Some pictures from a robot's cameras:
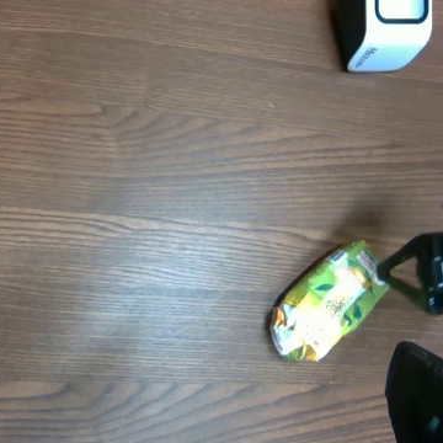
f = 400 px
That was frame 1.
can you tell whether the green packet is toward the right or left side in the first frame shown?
Right.
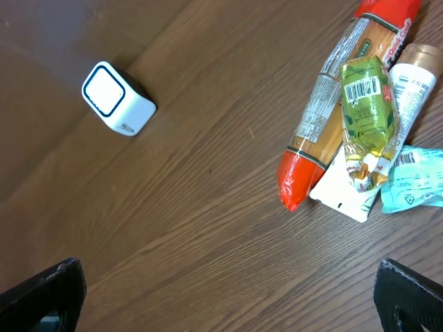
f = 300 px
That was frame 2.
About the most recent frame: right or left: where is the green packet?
Right.
